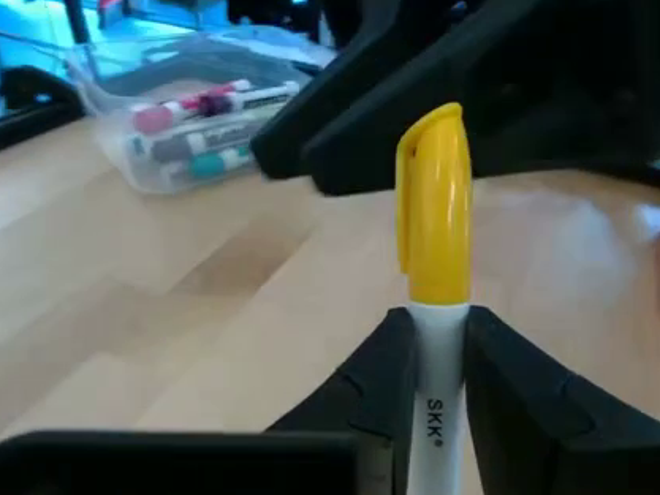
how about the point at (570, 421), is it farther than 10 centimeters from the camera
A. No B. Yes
A. No

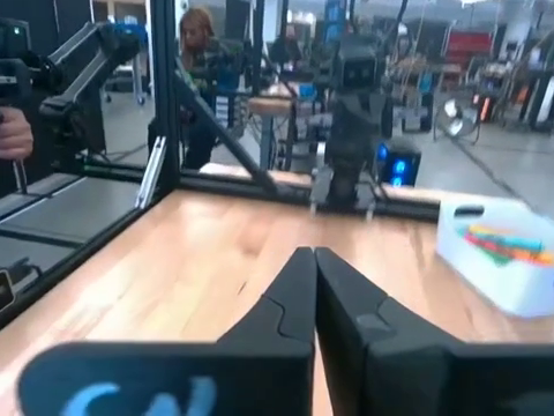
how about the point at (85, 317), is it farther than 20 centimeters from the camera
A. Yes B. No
A. Yes

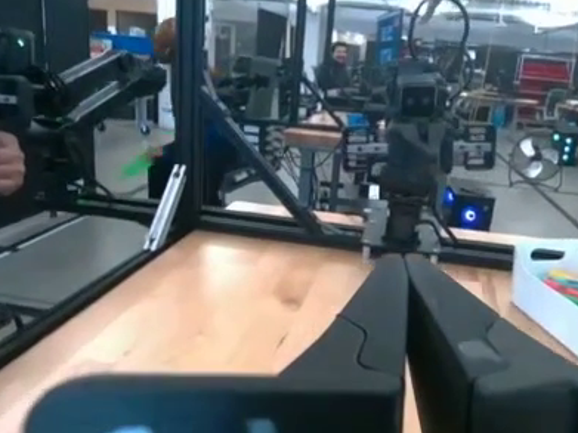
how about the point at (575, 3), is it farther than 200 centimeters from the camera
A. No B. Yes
B. Yes

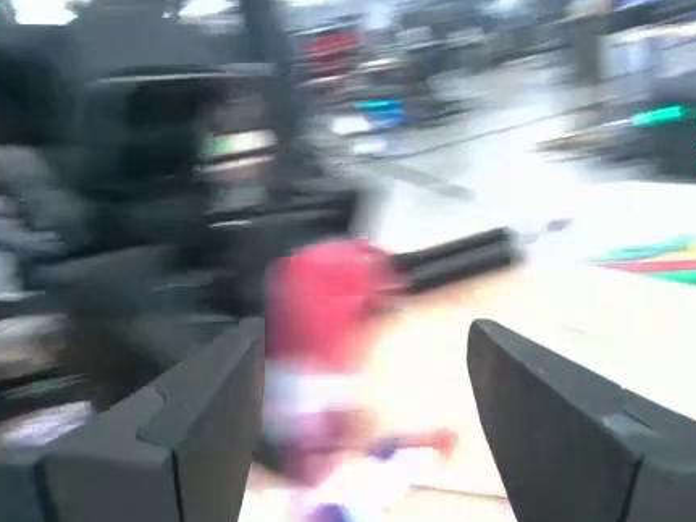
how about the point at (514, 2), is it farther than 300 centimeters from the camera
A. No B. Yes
B. Yes

